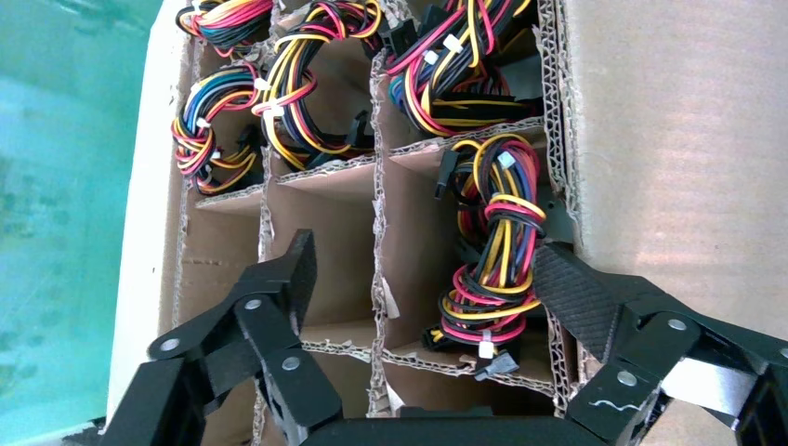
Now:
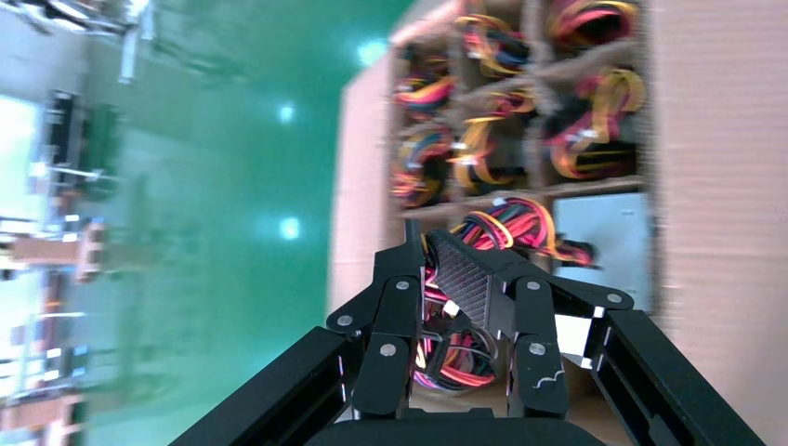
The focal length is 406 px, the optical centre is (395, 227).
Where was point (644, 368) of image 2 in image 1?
on the gripper
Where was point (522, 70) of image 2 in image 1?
out of view
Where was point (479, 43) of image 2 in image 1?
out of view
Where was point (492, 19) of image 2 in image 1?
out of view
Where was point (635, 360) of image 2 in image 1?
on the gripper
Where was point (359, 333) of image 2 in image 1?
on the gripper
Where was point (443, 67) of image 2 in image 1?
out of view
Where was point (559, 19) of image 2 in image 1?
out of view
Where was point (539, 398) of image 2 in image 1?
on the gripper
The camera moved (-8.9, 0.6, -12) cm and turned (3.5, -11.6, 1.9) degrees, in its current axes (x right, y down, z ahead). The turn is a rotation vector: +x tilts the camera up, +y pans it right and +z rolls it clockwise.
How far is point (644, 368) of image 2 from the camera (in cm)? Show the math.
In image 1: it moves with the camera, so can't triangulate
Estimated depth ~ 9.5 cm
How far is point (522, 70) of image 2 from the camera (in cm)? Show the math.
In image 1: out of view, so can't triangulate
Estimated depth ~ 35.7 cm
